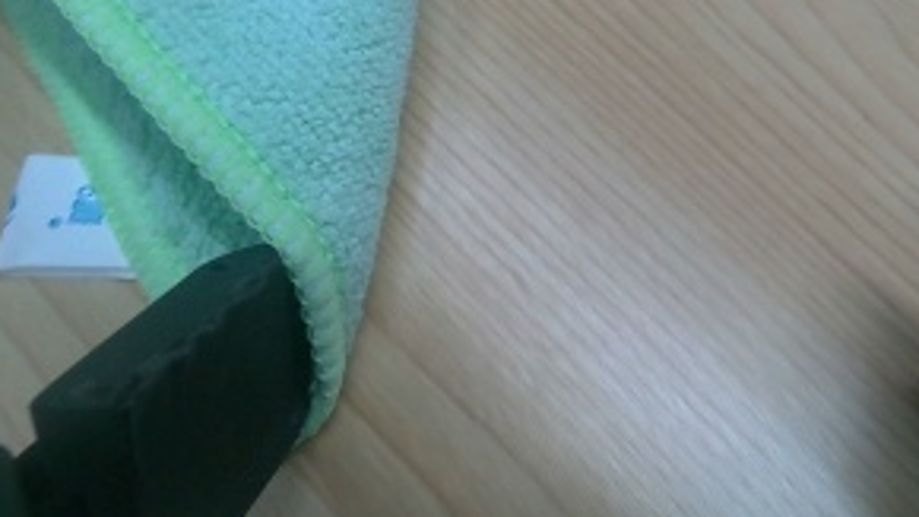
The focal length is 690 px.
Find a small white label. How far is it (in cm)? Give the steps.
Pixel: (58, 242)
Edge pixels: (63, 157), (63, 277)
Apparent size = 277 − 157 = 120 px
Actual size ≈ 2.0 cm
Distance from the camera = focal length × actual size / apparent size = 690 × 2.0 / 120 = 11.5 cm
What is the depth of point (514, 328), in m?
0.102
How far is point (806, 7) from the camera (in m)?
0.128
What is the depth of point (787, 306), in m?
0.103
